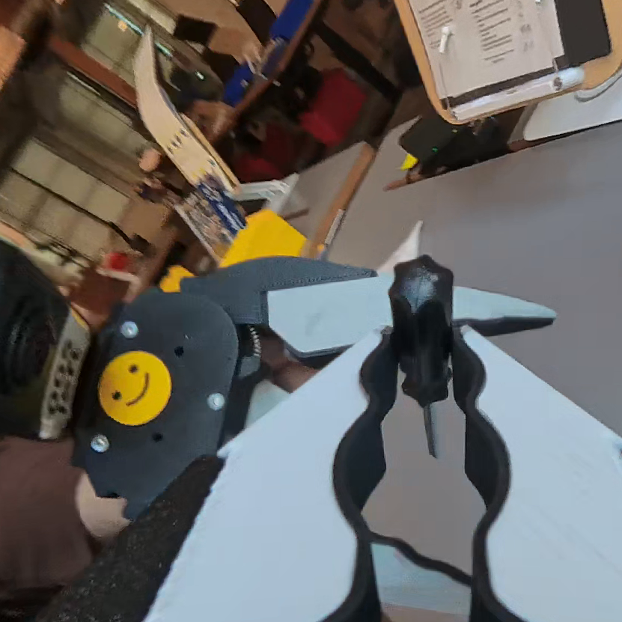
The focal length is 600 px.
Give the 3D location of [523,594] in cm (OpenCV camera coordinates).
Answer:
(2.6, 3.4, 6.5)

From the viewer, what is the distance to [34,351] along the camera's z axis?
17.7cm

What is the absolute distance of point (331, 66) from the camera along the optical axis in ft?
16.760

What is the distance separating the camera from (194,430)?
21.3 centimetres

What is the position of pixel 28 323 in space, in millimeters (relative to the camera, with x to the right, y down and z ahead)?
(-68, 5, 169)

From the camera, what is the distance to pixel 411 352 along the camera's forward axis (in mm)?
132

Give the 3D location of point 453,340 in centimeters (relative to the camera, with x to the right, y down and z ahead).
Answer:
(3.2, 0.7, 12.8)

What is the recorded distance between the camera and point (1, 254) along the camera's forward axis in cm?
15.5

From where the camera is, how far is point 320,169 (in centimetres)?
167.8

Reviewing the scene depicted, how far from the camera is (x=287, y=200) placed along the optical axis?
1.847m

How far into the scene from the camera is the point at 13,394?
0.169 m

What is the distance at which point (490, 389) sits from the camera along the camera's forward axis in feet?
0.349
